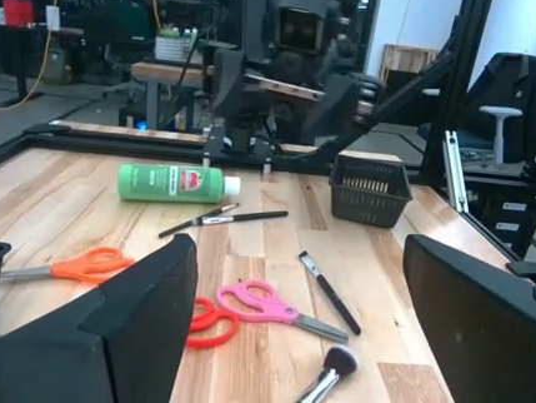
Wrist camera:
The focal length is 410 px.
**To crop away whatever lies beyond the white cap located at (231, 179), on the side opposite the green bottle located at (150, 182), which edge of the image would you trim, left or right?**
Right

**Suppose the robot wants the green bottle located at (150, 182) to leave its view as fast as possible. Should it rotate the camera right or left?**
Right

